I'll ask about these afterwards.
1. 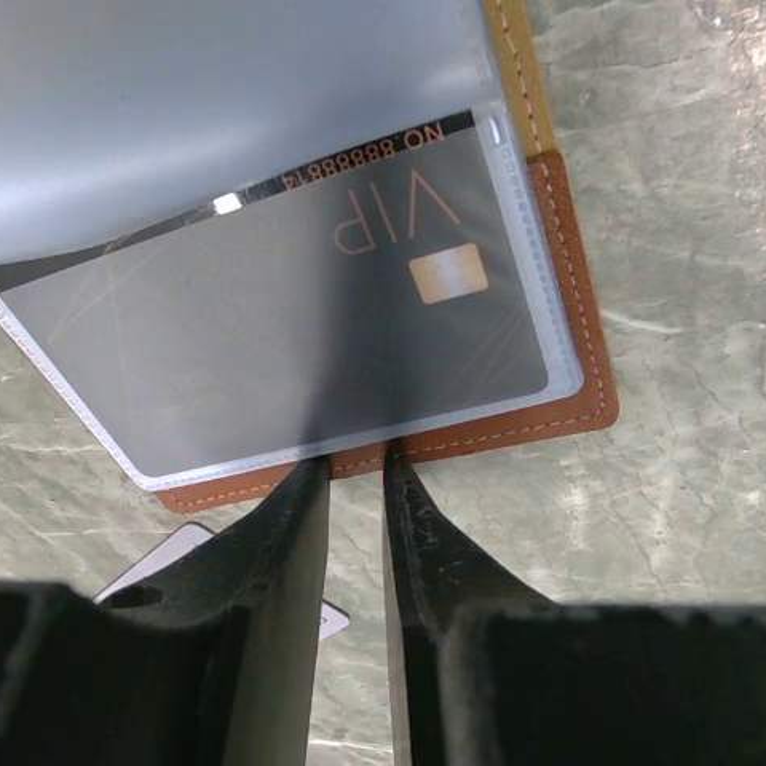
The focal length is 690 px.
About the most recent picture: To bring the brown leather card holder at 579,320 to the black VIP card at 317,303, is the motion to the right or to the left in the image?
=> Left.
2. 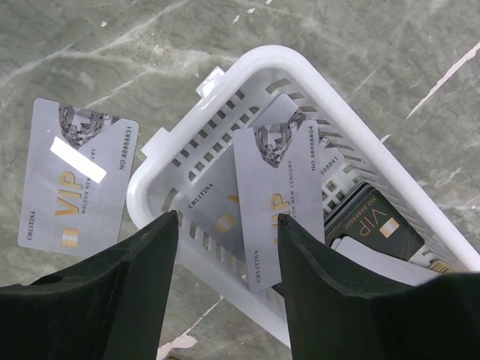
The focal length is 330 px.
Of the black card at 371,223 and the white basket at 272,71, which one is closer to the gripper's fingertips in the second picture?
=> The white basket.
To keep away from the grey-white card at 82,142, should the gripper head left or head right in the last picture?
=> Right.
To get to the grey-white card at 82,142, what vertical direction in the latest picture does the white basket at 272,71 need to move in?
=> Down.
